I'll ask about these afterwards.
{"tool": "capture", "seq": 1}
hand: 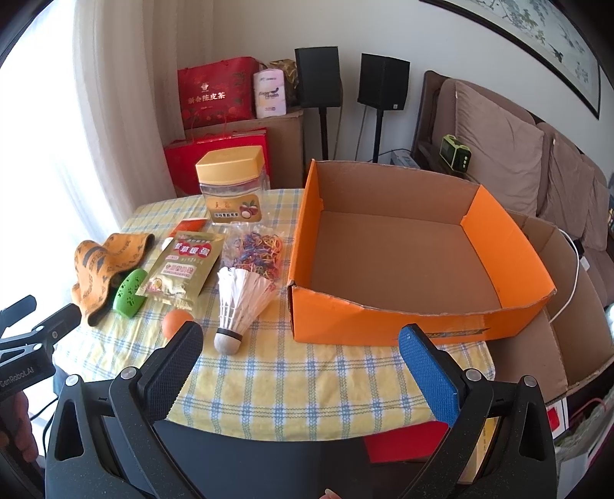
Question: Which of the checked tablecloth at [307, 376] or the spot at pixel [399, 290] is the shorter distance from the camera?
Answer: The checked tablecloth at [307, 376].

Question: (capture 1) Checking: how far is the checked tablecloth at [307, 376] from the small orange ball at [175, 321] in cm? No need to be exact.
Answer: ~14 cm.

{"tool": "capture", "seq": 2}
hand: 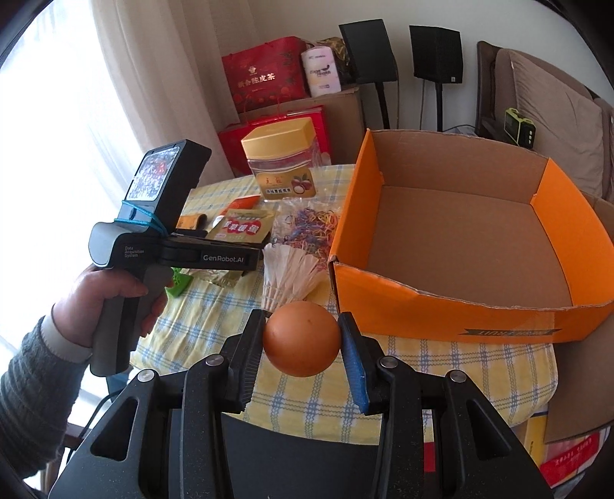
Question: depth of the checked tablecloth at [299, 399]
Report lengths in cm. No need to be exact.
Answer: ~17 cm.

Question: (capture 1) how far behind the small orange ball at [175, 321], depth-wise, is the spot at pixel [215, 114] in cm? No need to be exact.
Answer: ~38 cm.

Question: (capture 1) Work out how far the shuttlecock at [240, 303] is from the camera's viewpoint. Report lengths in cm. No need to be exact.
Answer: ~22 cm.

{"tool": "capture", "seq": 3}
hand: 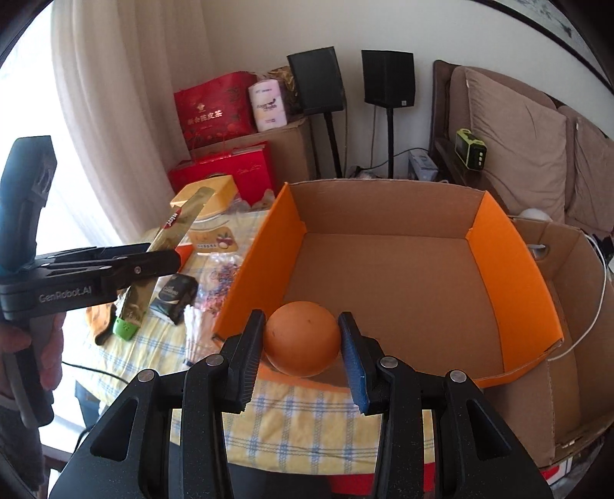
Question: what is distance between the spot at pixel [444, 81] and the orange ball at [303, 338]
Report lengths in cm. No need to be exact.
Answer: ~108 cm.

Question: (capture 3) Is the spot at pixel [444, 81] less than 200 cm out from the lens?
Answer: Yes.

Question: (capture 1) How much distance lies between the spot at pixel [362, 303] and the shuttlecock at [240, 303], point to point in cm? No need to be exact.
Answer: ~14 cm.

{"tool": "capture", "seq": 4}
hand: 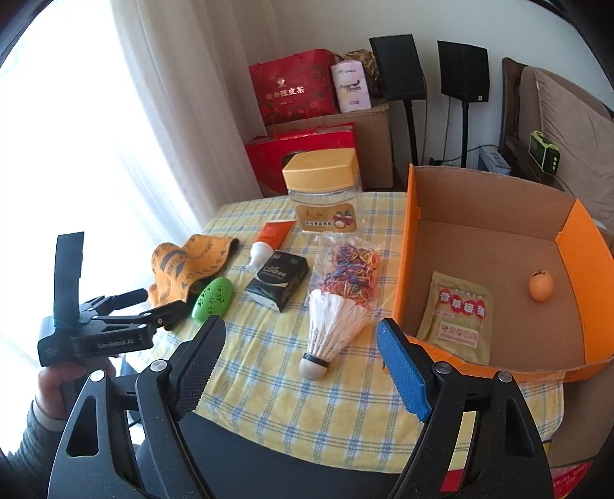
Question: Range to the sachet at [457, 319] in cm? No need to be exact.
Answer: ~21 cm.

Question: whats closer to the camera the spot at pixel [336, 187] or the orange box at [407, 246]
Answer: The orange box at [407, 246].

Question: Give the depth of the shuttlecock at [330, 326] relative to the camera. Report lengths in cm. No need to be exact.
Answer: ~21 cm.

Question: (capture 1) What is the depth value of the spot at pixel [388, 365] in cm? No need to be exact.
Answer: ~21 cm.

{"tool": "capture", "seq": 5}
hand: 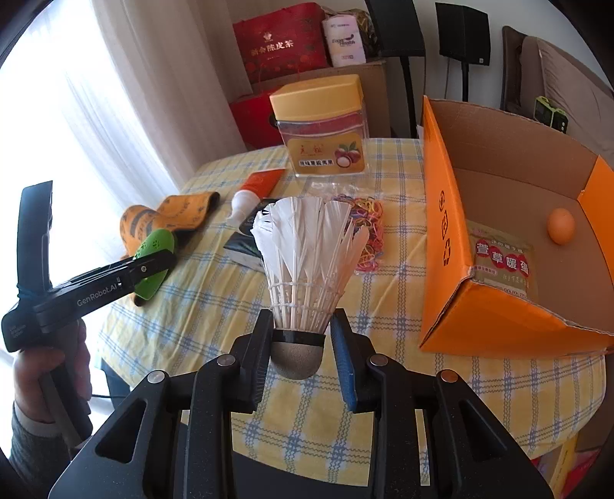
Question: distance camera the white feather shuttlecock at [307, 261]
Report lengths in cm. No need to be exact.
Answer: ~11 cm.

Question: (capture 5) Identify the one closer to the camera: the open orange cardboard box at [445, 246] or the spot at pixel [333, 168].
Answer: The open orange cardboard box at [445, 246].

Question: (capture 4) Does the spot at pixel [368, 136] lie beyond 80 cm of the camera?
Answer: No.

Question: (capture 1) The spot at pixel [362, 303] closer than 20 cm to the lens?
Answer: No.

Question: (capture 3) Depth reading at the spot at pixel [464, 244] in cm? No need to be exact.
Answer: ~31 cm.

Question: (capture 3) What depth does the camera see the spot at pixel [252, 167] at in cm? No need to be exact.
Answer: ~62 cm.

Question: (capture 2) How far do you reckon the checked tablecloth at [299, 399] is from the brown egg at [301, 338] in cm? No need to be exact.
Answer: ~11 cm.

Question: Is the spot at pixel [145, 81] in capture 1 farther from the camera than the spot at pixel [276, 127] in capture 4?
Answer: No.

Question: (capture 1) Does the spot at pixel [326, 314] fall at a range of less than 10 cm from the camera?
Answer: No.

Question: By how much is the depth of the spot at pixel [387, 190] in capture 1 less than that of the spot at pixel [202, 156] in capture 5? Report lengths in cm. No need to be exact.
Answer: 11 cm.

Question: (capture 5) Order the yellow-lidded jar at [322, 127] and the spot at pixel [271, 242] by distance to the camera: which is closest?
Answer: The spot at pixel [271, 242].

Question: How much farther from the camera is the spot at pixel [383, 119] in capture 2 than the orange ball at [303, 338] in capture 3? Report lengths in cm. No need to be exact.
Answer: 64 cm.

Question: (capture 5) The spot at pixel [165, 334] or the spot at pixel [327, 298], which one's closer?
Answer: The spot at pixel [327, 298].

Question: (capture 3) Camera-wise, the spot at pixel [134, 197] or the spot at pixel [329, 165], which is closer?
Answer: The spot at pixel [134, 197].

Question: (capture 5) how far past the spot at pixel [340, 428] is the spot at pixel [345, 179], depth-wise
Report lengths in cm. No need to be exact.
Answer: ~12 cm.

